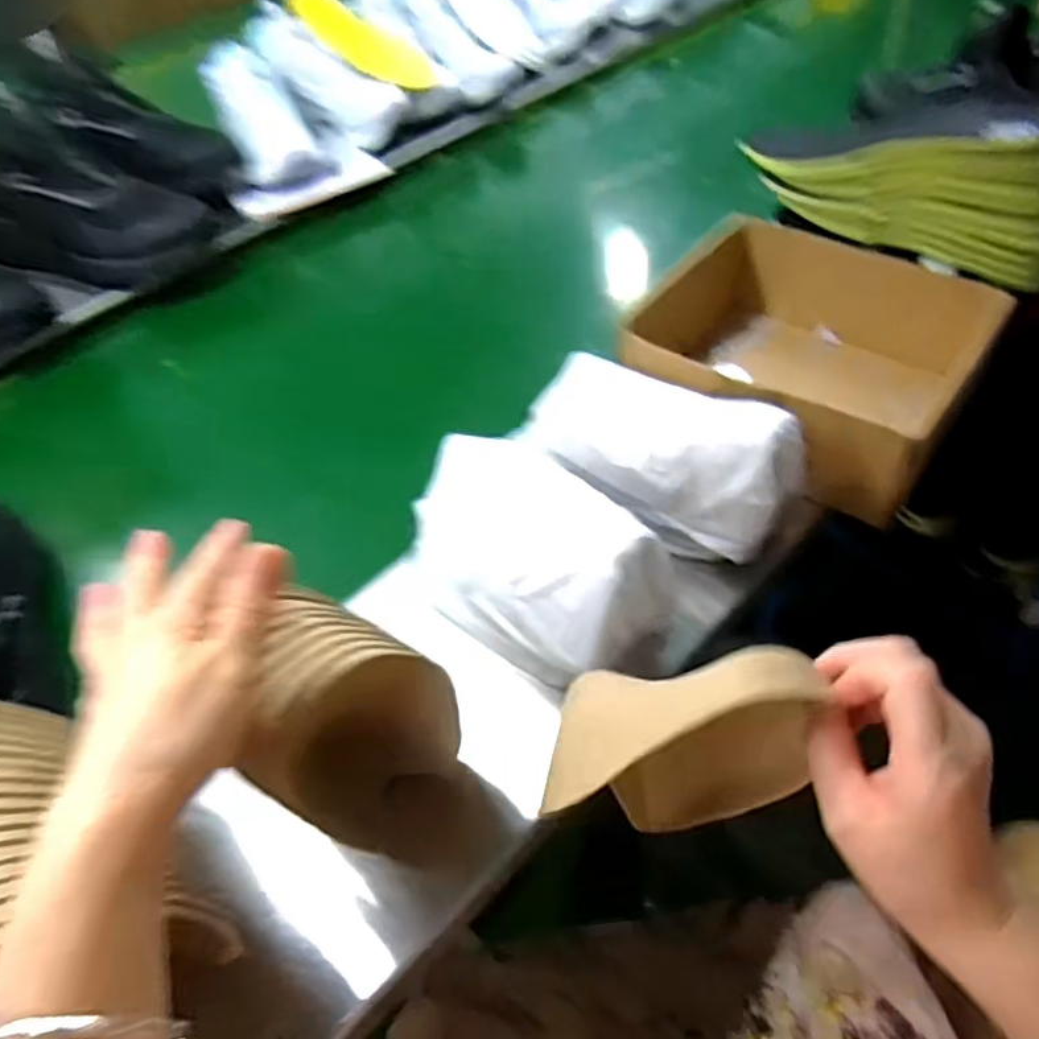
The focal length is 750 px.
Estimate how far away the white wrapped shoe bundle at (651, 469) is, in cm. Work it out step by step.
Edges: (527, 417), (804, 495)
Actual span ≈ 22.1 cm
Span in pixels = sqrt((804 - 527)^2 + (495 - 417)^2) = 288 px
Distance = focal length * actual span / span in pixels = 750 * 22.1 / 288 = 57.6 cm
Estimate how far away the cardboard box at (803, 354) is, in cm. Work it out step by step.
Edges: (640, 301), (928, 461)
Actual span ≈ 29.8 cm
Span in pixels = sqrt((928 - 640)^2 + (461 - 301)^2) = 329 px
Distance = focal length * actual span / span in pixels = 750 * 29.8 / 329 = 67.9 cm
